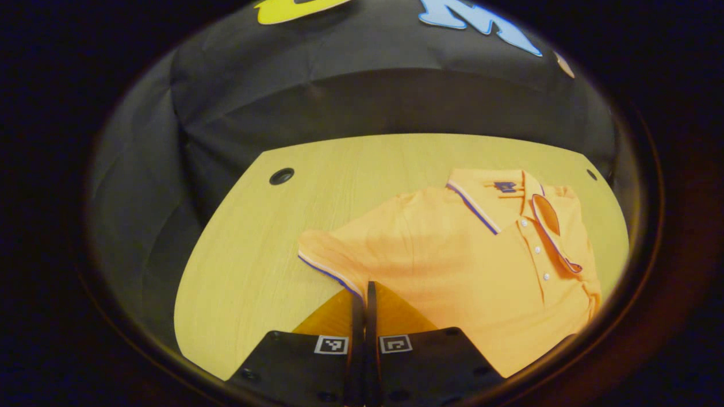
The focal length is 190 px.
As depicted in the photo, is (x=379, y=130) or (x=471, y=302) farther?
(x=379, y=130)

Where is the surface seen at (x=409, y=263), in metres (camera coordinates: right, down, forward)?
(0.050, 0.073, 0.183)

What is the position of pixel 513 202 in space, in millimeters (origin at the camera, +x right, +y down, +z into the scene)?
(235, -3, 215)

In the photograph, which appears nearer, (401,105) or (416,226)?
(416,226)

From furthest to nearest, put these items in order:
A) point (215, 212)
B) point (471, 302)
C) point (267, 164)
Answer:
point (267, 164) > point (215, 212) > point (471, 302)

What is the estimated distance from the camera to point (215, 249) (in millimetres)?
241

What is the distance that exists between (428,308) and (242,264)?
25.3cm

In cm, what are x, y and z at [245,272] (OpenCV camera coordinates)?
(-16.5, 11.0, 20.5)

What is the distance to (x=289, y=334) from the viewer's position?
2.39 inches

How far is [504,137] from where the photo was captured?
0.391 meters

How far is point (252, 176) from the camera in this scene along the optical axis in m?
0.393

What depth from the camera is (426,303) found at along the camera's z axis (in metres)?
0.147

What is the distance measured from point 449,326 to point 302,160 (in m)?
0.435

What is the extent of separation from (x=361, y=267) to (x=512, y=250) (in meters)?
0.188

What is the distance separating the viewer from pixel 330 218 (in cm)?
25.9

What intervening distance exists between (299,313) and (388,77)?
1.758 ft

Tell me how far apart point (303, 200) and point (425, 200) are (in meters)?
0.194

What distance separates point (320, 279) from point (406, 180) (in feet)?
0.706

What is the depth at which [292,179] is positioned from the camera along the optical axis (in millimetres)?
349

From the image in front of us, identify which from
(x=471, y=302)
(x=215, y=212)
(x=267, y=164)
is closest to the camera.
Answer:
(x=471, y=302)

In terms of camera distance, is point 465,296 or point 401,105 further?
point 401,105

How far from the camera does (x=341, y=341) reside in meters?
0.060

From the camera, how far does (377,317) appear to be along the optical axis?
0.088 m
